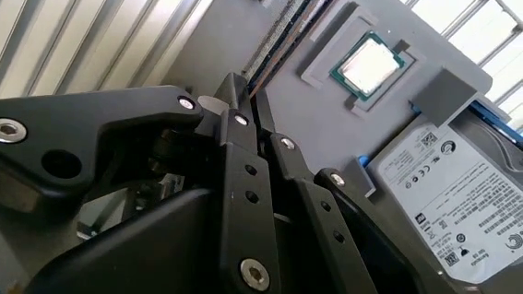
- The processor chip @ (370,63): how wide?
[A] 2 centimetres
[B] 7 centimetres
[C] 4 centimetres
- [C] 4 centimetres
